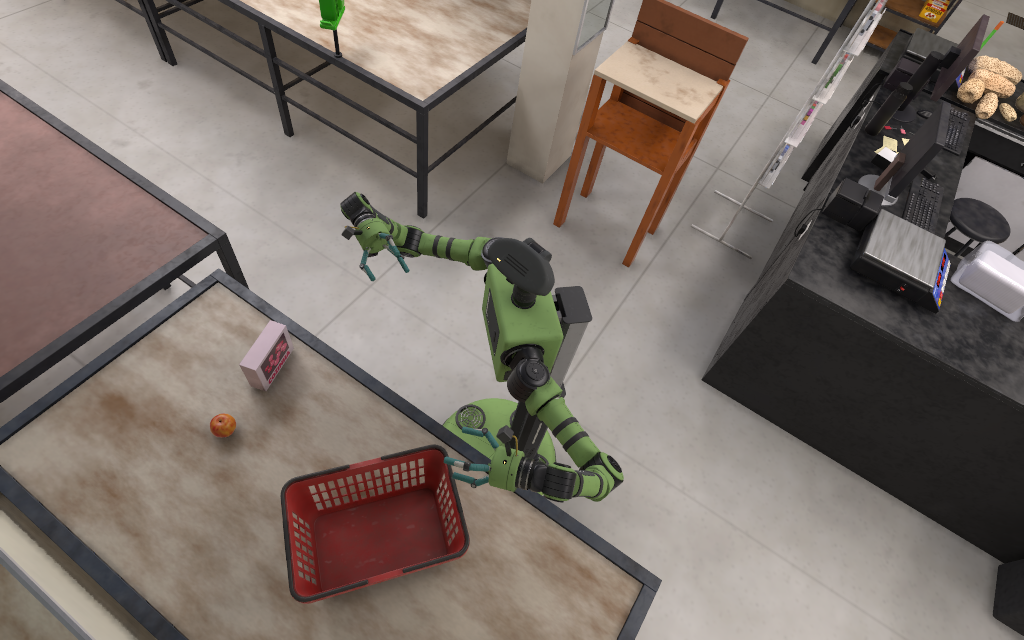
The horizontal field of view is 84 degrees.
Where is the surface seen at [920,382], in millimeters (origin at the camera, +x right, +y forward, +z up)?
(1696, 2367, -260)

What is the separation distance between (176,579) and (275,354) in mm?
659

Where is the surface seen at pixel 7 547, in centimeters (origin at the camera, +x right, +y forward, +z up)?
(-114.1, 129.0, -51.5)

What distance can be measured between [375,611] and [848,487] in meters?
2.492

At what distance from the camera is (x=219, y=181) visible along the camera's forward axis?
349.8cm

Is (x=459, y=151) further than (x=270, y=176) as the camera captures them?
Yes

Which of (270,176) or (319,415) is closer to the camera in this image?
(319,415)

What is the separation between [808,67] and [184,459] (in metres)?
5.743

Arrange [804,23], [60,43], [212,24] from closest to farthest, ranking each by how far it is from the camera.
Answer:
[212,24], [60,43], [804,23]

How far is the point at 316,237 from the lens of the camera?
10.996 ft

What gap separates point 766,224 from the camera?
3.923m

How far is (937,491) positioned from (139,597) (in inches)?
127.13

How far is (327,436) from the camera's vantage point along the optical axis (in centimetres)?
176.0

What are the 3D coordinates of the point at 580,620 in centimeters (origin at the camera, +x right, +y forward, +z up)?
(18.8, 156.4, -82.4)

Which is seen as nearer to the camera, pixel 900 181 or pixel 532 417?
pixel 532 417

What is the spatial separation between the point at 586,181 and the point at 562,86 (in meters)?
0.669

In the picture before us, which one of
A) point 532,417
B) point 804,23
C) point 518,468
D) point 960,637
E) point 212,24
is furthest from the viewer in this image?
point 804,23

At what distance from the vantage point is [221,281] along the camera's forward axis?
2011 mm

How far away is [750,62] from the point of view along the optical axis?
5098mm

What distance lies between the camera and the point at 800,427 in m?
2.947

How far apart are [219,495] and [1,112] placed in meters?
1.882

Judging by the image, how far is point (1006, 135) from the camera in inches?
132.72

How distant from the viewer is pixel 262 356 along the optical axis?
68.05 inches
